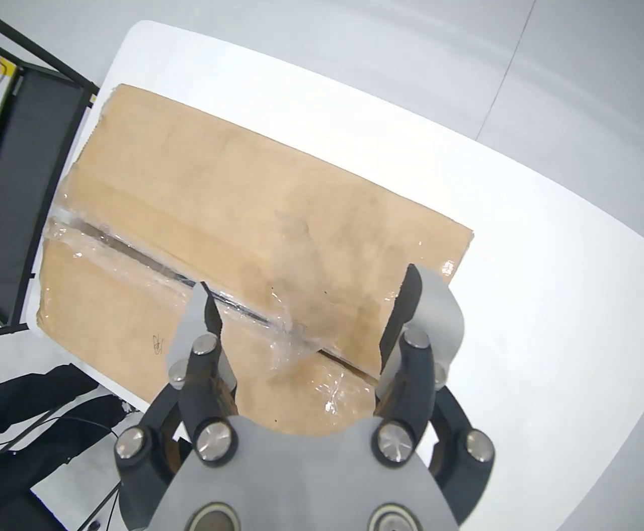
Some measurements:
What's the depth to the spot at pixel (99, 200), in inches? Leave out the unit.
7.8
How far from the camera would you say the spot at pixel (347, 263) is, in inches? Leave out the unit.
7.1
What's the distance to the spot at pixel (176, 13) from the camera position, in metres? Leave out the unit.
0.951
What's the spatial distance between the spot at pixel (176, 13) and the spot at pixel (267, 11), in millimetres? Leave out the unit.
410
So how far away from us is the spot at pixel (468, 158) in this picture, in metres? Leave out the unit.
0.315
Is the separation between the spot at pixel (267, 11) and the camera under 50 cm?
no
